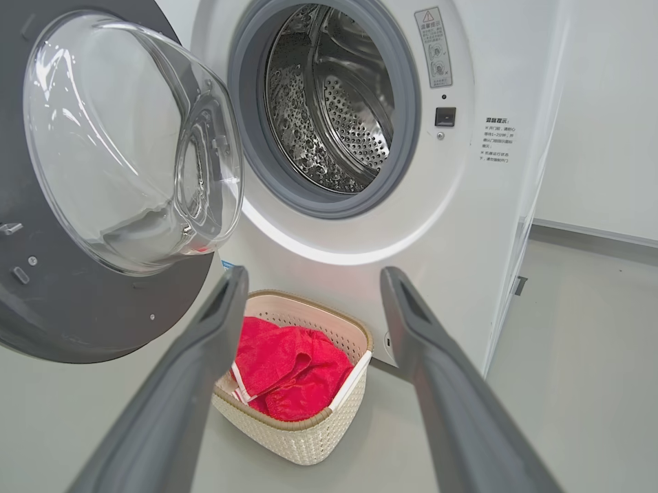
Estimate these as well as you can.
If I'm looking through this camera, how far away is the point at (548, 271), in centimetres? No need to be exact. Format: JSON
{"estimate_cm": 88}
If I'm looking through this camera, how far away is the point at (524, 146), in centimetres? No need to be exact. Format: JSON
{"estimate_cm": 34}
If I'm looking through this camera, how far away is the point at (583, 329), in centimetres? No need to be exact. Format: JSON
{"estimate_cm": 71}
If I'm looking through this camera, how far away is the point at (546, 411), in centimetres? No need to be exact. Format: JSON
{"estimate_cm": 56}
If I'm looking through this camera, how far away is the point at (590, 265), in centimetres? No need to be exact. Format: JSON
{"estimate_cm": 89}
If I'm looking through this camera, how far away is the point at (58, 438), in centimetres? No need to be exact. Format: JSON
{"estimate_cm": 54}
